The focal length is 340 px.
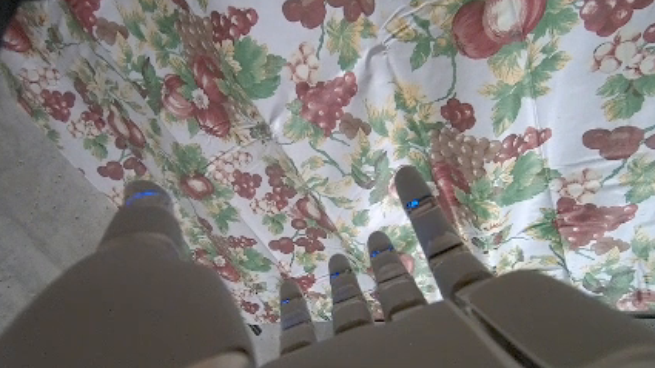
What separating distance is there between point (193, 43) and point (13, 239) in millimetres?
510

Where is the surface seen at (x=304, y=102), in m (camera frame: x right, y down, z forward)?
(-0.037, -0.112, 0.539)

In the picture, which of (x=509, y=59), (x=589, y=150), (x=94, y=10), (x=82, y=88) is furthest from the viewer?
(x=82, y=88)

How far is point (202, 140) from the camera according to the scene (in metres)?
0.650

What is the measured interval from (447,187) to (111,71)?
0.613 m

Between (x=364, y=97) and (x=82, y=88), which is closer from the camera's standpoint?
(x=364, y=97)

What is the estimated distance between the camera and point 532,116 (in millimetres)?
449

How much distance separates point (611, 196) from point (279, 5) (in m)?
0.494

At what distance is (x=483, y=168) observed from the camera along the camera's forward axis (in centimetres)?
48.8

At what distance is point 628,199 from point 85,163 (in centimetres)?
99.0

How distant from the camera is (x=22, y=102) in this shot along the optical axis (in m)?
0.698

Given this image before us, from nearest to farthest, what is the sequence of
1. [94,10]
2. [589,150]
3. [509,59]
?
[509,59] < [589,150] < [94,10]

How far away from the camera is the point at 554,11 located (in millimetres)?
393

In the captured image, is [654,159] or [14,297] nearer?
[654,159]

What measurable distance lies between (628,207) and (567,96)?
0.170 m

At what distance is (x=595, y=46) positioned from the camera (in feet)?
1.344

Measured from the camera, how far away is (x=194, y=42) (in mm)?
550

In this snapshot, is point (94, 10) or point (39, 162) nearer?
point (94, 10)

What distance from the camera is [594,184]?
47.9 centimetres

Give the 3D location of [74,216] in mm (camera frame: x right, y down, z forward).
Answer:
(-571, 67, 732)

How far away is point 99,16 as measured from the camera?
569 mm

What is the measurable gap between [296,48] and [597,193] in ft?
1.458

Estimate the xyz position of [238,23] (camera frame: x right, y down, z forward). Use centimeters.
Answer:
(-12.4, -19.8, 48.8)
